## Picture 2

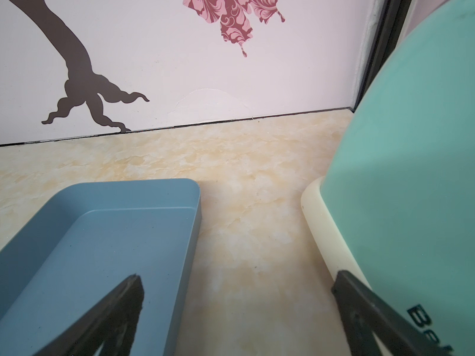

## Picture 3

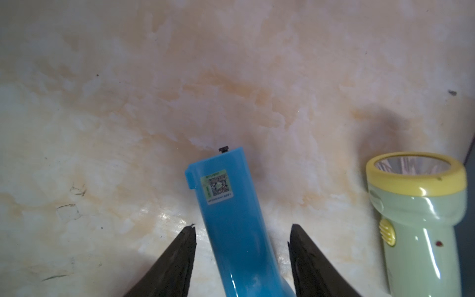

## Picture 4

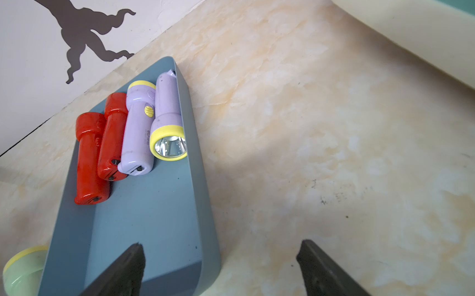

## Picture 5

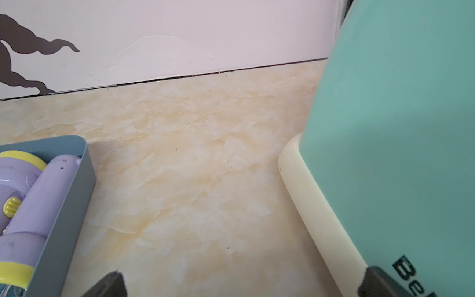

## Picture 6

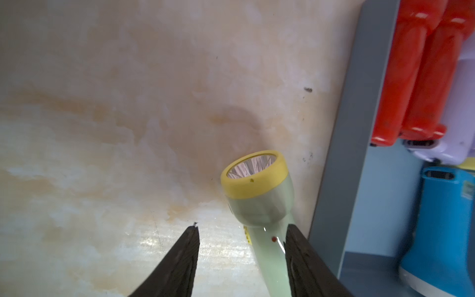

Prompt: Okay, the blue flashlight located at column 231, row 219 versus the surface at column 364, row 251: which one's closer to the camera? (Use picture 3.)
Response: the blue flashlight located at column 231, row 219

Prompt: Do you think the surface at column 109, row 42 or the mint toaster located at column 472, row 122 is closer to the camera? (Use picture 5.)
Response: the mint toaster located at column 472, row 122

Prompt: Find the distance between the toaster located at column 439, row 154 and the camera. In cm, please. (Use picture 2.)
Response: 9.1 centimetres

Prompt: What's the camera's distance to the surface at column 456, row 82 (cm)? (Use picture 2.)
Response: 8.5 centimetres

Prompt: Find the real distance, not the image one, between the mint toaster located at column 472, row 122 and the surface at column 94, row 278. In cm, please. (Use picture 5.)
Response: 24.4 centimetres

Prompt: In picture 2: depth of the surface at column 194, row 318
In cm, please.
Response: 17.7 centimetres

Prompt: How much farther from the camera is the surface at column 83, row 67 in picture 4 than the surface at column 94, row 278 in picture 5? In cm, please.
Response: 24.4 centimetres

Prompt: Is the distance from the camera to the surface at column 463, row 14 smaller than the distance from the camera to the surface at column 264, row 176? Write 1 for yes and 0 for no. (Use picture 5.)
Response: 1

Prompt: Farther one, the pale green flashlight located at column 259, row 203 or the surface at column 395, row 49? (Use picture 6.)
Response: the surface at column 395, row 49

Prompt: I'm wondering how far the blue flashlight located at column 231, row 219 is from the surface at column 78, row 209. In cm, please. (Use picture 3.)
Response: 10.6 centimetres

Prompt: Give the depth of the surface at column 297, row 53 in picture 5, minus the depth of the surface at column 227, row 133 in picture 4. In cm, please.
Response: 28.8 centimetres

